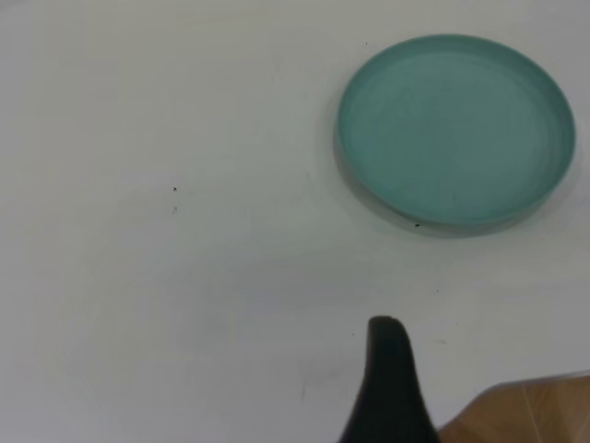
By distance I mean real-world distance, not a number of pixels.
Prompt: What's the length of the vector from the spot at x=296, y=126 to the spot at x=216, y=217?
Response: Approximately 0.12 metres

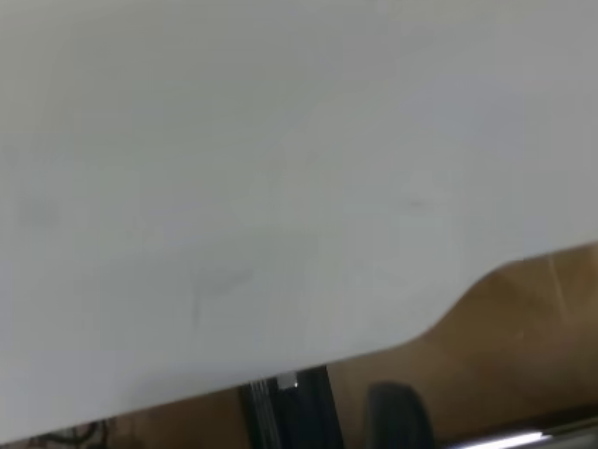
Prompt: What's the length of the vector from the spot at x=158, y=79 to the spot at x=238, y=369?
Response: Approximately 0.14 metres

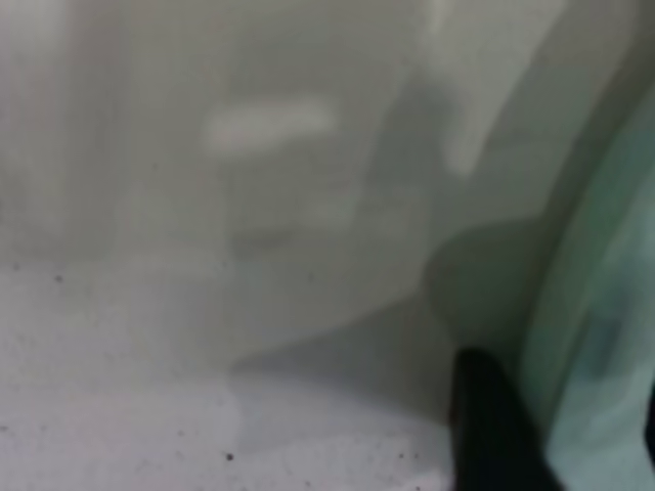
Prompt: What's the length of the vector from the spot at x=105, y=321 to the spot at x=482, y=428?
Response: Approximately 0.06 metres

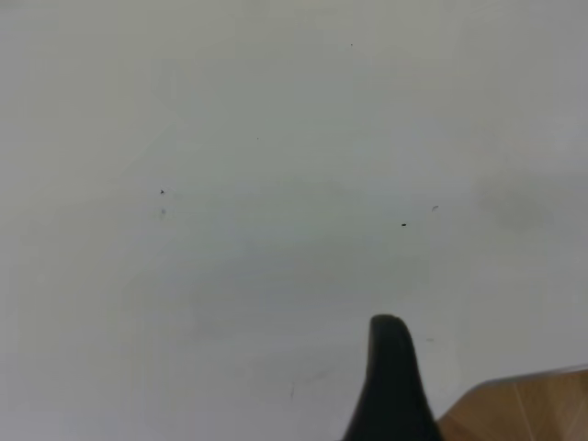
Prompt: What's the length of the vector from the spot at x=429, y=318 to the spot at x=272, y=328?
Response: Approximately 0.12 metres

